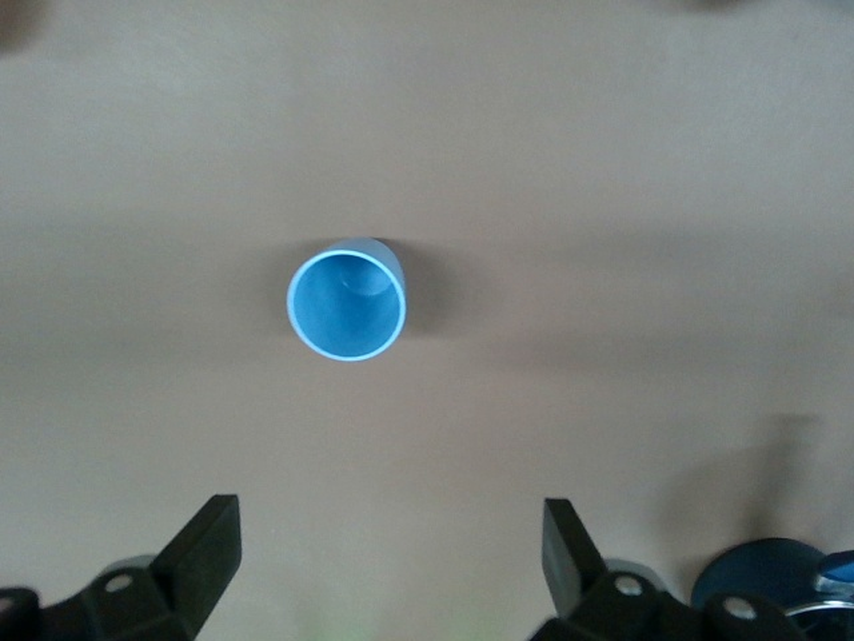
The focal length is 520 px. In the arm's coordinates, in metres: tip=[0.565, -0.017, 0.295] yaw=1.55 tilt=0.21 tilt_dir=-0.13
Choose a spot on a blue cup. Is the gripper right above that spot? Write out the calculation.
Blue cup: at (346, 301)
Where the gripper would land: (421, 280)
Error right in the image ~ -0.064 m
Error up in the image ~ -0.013 m
Image right, in the arm's axes = (cos(yaw), sin(yaw)) = (cos(1.55), sin(1.55)) = (0.021, 1.000)
Image up, in the arm's axes = (-sin(yaw), cos(yaw)) = (-1.000, 0.021)
Move = error right * image right + error up * image up = -0.064 * (0.021, 1.000) + (-0.013) * (-1.000, 0.021) = (0.012, -0.064) m
New position = tip + move = (0.565, -0.017) + (0.012, -0.064) = (0.577, -0.081) m
Length of the move = sqrt(0.012**2 + (-0.064)**2) = 0.065 m
Lined up (within 0.02 m)? 0.065 >= 0.02, so no
